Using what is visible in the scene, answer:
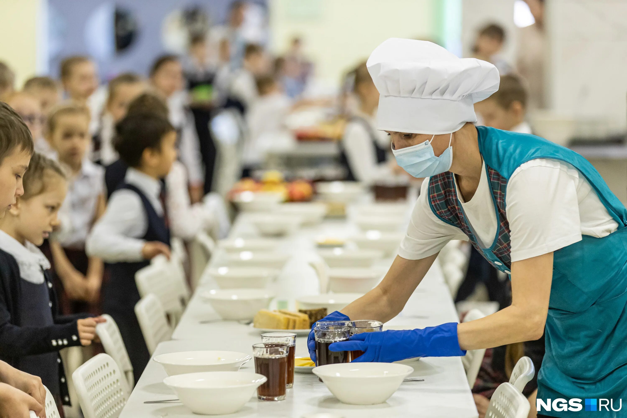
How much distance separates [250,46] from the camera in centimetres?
1986

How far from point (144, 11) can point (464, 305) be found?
19069 millimetres

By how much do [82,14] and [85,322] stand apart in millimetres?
21730

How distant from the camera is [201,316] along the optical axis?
15.5 feet

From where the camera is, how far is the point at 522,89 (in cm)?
710

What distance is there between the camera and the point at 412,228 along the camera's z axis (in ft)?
13.0

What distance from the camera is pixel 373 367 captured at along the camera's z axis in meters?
3.26

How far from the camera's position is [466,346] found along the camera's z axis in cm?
330

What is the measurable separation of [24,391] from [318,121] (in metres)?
14.6

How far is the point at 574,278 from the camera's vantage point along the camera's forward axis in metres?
3.45

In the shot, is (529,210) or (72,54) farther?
(72,54)

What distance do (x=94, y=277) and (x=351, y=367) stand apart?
15.7 feet

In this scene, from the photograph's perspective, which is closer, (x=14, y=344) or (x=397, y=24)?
(x=14, y=344)

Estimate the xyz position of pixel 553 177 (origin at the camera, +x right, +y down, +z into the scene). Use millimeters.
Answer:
(527, -68, 3234)

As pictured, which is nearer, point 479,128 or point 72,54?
point 479,128

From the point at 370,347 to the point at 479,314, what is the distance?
1383mm

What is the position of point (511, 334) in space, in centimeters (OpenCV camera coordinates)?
(43, 27, 322)

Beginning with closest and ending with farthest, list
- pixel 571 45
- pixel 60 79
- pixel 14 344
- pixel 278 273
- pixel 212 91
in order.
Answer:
pixel 14 344 → pixel 278 273 → pixel 571 45 → pixel 60 79 → pixel 212 91

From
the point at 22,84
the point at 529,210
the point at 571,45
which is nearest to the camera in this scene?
the point at 529,210

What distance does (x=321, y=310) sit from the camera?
14.0 ft

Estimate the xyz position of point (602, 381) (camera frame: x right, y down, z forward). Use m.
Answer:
(0.70, 0.42, 3.57)

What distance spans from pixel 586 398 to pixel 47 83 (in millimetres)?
5820

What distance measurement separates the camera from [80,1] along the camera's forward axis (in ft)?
83.5
